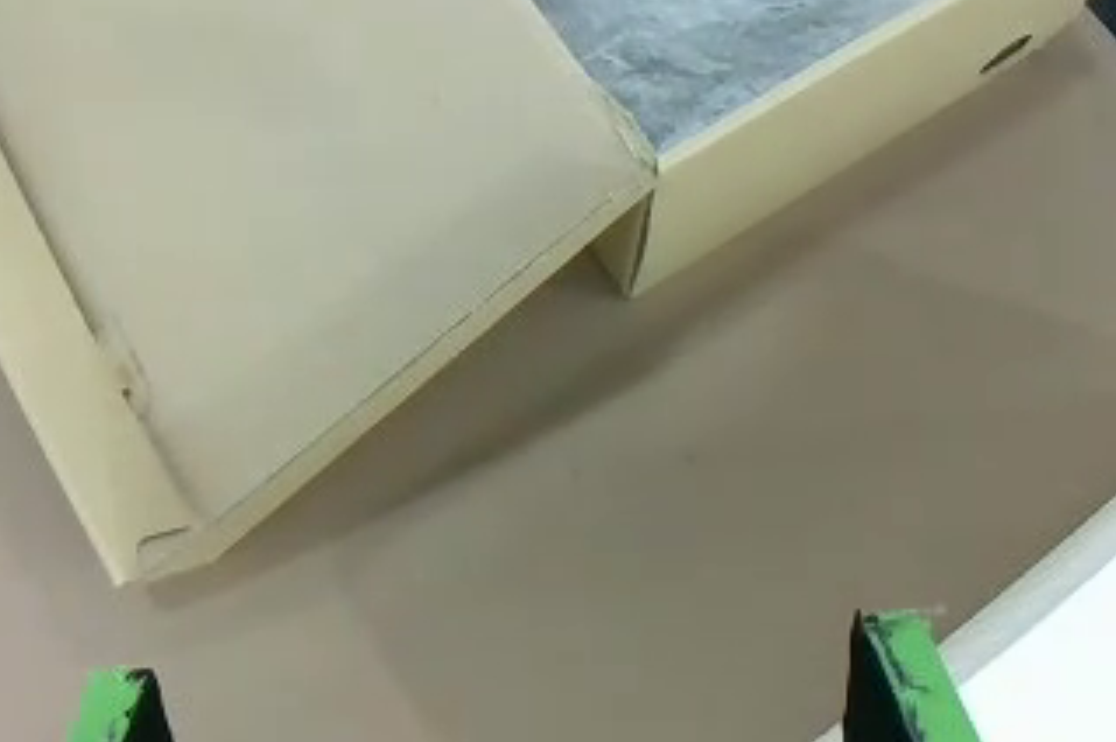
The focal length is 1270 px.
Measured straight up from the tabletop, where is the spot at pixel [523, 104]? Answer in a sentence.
Relative to the tabletop, the height of the spot at pixel [523, 104] is 112 mm.
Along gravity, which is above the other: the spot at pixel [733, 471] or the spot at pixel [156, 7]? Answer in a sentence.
Of the spot at pixel [733, 471] and the spot at pixel [156, 7], the spot at pixel [156, 7] is higher.
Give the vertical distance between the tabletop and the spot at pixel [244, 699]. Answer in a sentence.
Measured up from the tabletop, the spot at pixel [244, 699] is at 0 mm.
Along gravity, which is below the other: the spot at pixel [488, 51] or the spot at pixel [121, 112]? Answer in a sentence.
Of the spot at pixel [488, 51] and the spot at pixel [121, 112], the spot at pixel [121, 112] is lower.
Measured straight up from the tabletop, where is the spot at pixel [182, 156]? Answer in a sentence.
Measured up from the tabletop, the spot at pixel [182, 156] is at 44 mm.
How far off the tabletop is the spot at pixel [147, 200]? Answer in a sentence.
Measured up from the tabletop, the spot at pixel [147, 200] is at 25 mm.
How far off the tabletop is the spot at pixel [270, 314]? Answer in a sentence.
Relative to the tabletop, the height of the spot at pixel [270, 314] is 43 mm.
